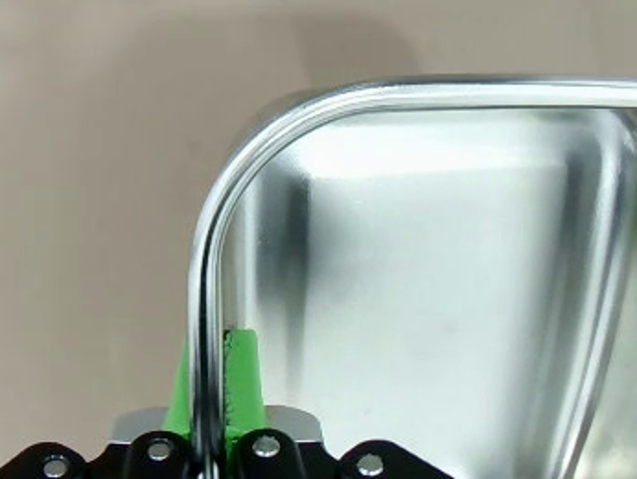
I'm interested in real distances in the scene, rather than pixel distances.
As the crow flies, pixel [11, 126] to pixel [271, 41] is 11.8cm.
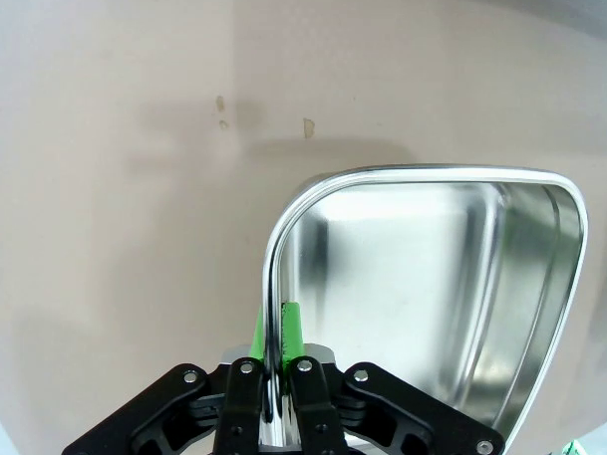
As the crow flies, pixel [553, 376] to pixel [428, 43] is 34.5cm.
